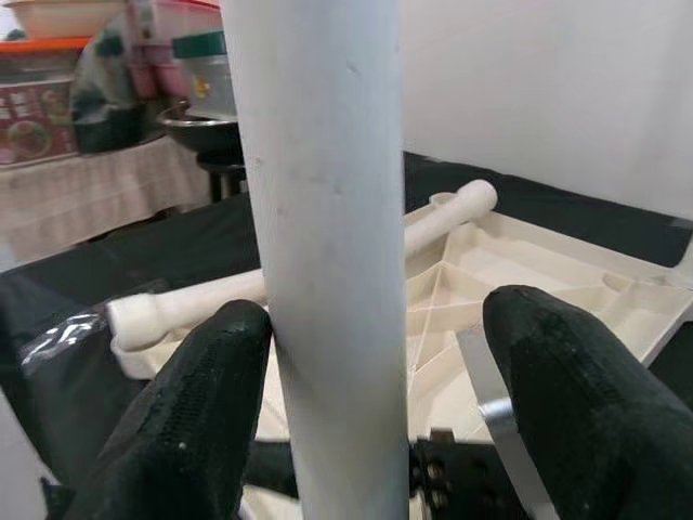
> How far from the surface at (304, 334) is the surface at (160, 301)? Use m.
0.350 m
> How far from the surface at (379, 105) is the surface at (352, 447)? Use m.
0.072 m
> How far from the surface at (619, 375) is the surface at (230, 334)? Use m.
0.062 m
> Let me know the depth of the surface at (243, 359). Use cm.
7.8 cm
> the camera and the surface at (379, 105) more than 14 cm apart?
no
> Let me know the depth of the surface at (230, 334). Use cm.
7.9 cm
